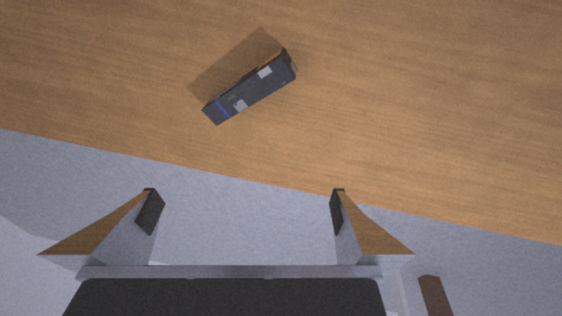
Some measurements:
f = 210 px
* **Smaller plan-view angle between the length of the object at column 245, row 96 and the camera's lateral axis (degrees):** 34 degrees
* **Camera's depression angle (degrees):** 46 degrees
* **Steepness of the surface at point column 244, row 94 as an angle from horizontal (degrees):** 0 degrees
